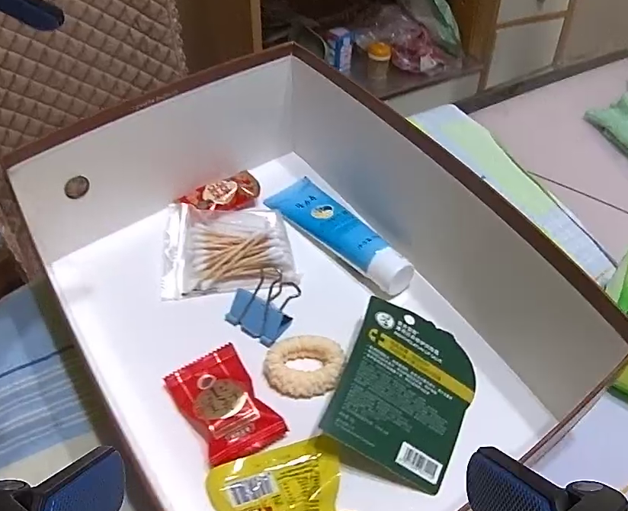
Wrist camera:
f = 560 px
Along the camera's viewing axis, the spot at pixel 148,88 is 0.983m out.
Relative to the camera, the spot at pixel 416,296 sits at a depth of 0.423m.
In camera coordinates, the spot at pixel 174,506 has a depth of 0.315m.
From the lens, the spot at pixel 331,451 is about 0.333m away.
